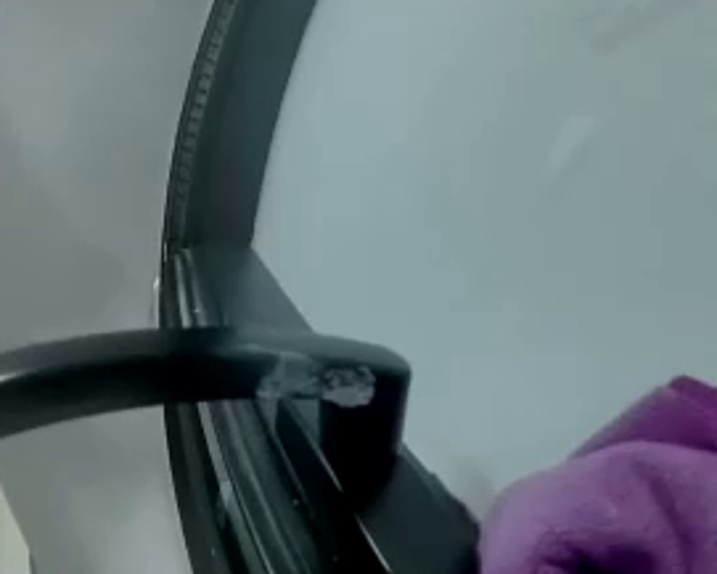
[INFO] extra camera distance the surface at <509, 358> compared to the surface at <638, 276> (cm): 4.9
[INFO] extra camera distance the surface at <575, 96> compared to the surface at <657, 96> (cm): 3.1
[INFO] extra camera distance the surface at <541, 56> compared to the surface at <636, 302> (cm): 4.9
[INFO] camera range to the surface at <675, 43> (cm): 10.5
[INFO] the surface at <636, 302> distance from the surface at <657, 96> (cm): 7.4
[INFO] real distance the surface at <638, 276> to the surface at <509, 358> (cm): 6.7
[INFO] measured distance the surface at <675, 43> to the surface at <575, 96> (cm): 4.3
